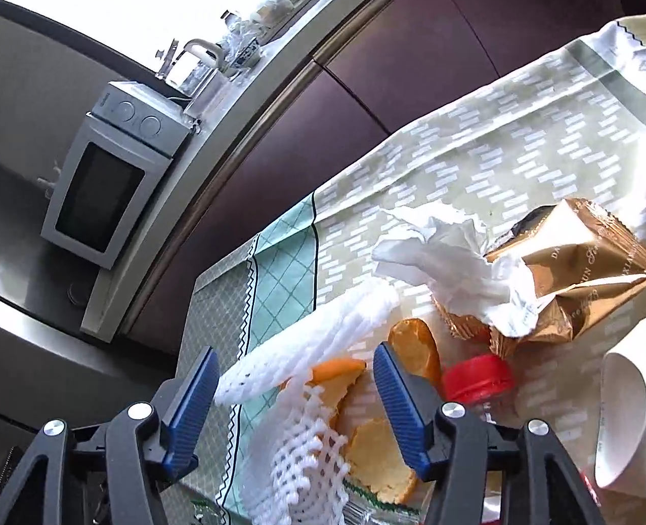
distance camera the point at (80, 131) 49.2 centimeters.
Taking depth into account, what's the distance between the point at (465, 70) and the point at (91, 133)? 83.4 centimeters.
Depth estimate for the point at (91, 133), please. 50.5 centimeters.
